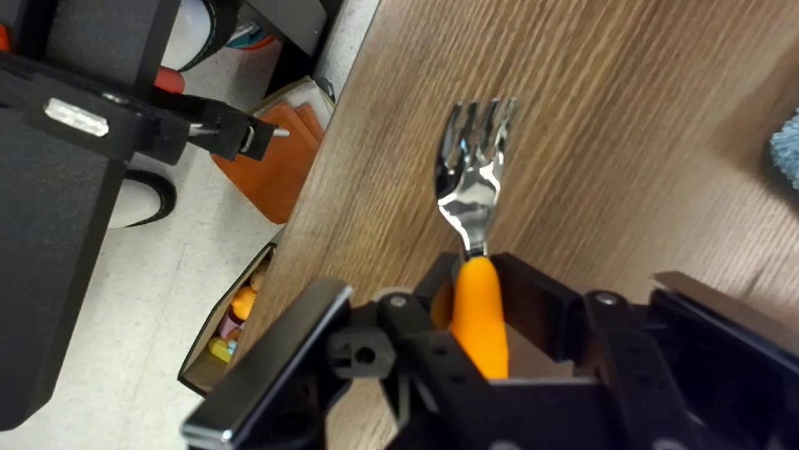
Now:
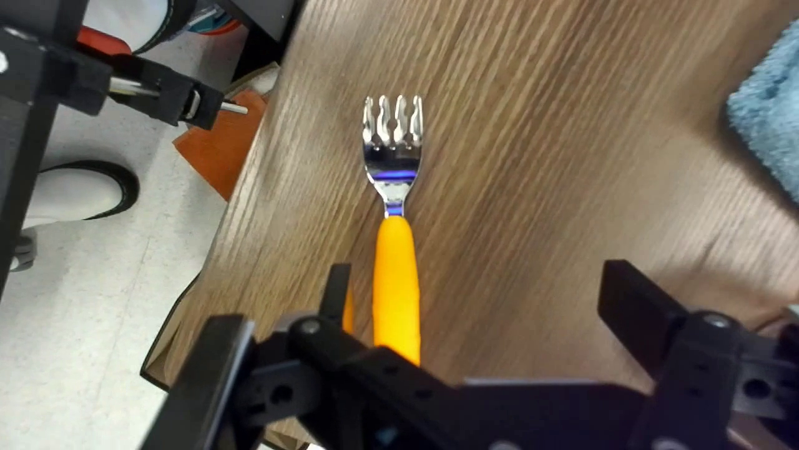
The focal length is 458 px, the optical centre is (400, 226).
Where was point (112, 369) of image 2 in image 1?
[149, 371]
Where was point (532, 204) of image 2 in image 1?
[572, 239]
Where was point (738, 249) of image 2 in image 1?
[782, 284]
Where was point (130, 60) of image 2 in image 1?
[192, 100]
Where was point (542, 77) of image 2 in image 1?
[583, 118]
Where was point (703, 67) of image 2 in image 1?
[746, 107]
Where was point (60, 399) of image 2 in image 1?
[99, 398]
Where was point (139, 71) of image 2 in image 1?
[201, 110]
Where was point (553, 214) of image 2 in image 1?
[592, 248]
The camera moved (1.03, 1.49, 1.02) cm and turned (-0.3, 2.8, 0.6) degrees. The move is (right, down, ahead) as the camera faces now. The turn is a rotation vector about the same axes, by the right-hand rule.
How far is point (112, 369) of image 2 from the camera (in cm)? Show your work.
Match in image 1: (149, 371)
Lens distortion: small
Corrected for the turn = (149, 371) rotated by (0.3, -2.8, -0.6) degrees = (121, 375)
Disparity in x = 121 - 112 = 9 px, too small to triangulate
Depth by eye ~ 94.7 cm
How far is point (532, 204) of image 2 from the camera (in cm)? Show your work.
Match in image 1: (572, 239)
Lens distortion: small
Corrected for the turn = (572, 239) rotated by (0.3, -2.8, -0.6) degrees = (547, 235)
Disparity in y = 235 - 204 = 31 px
Pixels from centre = 235 - 226 = 9 px
Depth = (focal length * move down - pixels from centre * move ahead) / disparity = (458 * 1.49 - 9 * 1.02) / 31 = (682.42 - 9.18) / 31 = 673.24 / 31 = 21.7 cm
